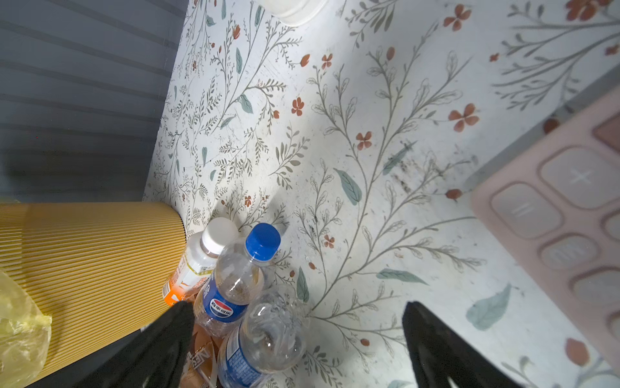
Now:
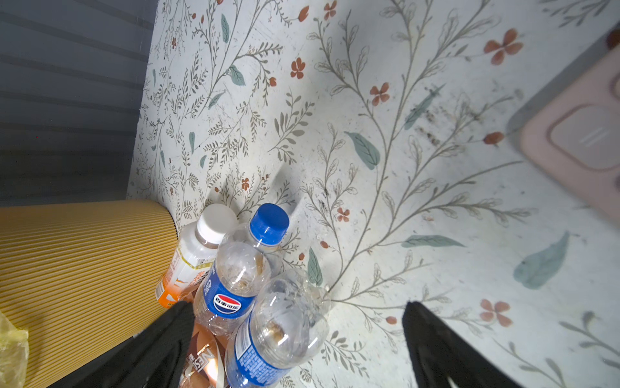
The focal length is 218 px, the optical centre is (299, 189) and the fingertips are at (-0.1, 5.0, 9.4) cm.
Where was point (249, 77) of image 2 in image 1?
[257, 107]
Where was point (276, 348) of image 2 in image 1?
[261, 354]
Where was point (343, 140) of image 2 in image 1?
[332, 175]
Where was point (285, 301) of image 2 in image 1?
[271, 312]
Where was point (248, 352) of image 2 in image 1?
[236, 354]
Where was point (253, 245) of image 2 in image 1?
[248, 259]
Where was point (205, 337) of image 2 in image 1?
[203, 337]
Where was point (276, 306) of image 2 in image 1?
[263, 316]
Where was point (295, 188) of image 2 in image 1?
[290, 211]
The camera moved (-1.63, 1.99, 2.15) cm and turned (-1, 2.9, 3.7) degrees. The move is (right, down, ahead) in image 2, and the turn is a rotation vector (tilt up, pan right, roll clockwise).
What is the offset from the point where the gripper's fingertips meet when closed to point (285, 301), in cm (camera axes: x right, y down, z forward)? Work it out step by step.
Match in image 1: (271, 312)
Lens distortion: small
With the camera's turn undone = (271, 312) rotated by (1, -2.9, -3.7) degrees = (268, 310)
Disparity in x = 268 − 285 = -17 px
Pixels from centre = 268 − 299 = -31 px
Depth = (focal length × move right − pixels from centre × move ahead) / disparity = (218 × (-1.63) − (-31) × 2.15) / (-17) = (-355.34 − (-66.65)) / (-17) = -288.69 / (-17) = 17.0 cm
Right of the camera ≈ -1.1 cm
Down from the camera ≈ 8.1 cm
Offset = (right, down, depth) − fingertips = (-1.1, 8.1, 17.0) − (-0.1, 5.0, 9.4) = (-1.0, 3.1, 7.6) cm
Would closing now pinch that exact spot? no
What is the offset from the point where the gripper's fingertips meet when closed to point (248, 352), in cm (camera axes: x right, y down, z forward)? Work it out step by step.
Match in image 1: (236, 354)
Lens distortion: small, but non-square pixels can throw off triangulation
Depth by eye ≈ 17.9 cm
Right of the camera ≈ -4.2 cm
Down from the camera ≈ 12.6 cm
Offset = (right, down, depth) − fingertips = (-4.2, 12.6, 17.9) − (-0.1, 5.0, 9.4) = (-4.1, 7.6, 8.5) cm
Would closing now pinch that exact spot? no
